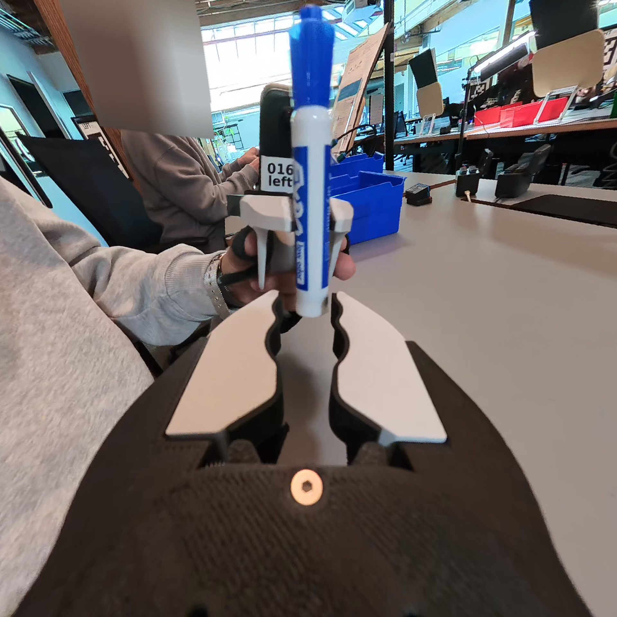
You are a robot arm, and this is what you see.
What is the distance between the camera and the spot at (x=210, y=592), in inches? Close to 1.5 inches.
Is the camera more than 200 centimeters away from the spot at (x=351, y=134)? no
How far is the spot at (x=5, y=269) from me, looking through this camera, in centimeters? I'd say 25.0 centimeters.
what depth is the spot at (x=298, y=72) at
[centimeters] Roughly 9.4 centimeters from the viewpoint.
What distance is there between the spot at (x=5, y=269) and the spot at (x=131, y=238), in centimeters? Around 88.3 centimeters, point to point.
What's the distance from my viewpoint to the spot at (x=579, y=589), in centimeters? 12.0 centimeters.
